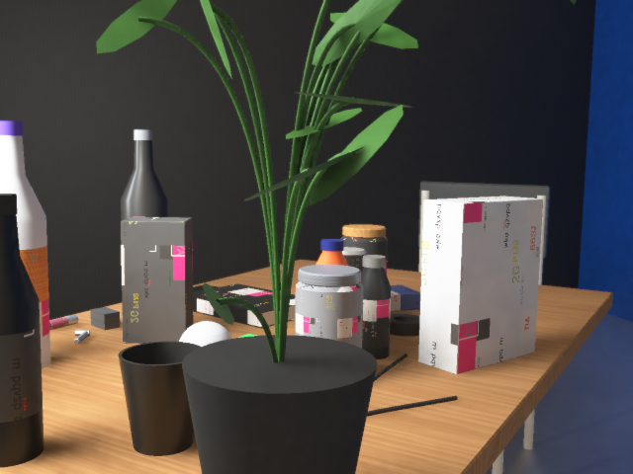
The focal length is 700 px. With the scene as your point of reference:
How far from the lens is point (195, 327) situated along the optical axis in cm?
82.5

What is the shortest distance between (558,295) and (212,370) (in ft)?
3.385

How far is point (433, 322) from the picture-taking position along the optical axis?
0.886 meters

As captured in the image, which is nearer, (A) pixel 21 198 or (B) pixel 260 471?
(B) pixel 260 471

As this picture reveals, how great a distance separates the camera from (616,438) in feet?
7.726

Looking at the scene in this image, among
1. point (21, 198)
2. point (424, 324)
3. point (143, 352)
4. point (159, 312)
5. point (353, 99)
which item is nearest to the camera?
point (353, 99)

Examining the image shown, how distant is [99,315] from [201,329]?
305 mm

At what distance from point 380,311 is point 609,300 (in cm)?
66.0

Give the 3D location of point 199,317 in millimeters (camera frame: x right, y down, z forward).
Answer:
(-190, 131, 1136)

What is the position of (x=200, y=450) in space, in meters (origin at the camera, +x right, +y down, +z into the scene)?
(-0.079, 0.146, 0.478)

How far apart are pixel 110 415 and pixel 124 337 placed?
0.893ft

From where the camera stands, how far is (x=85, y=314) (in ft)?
3.753

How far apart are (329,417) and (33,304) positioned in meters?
0.302

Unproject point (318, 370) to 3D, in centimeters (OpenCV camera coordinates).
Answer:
(0.2, 9.1, 47.5)

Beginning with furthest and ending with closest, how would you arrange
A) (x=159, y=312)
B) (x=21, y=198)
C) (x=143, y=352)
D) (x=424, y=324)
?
(x=159, y=312) > (x=424, y=324) > (x=21, y=198) > (x=143, y=352)

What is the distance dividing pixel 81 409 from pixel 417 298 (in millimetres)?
643

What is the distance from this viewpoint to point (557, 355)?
95.5 cm

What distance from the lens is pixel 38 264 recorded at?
0.845 m

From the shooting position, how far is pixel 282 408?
43.3cm

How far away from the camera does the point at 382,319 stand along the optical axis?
3.005 ft

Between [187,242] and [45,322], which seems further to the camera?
[187,242]

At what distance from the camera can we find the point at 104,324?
104.7 centimetres

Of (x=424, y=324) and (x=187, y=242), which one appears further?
(x=187, y=242)
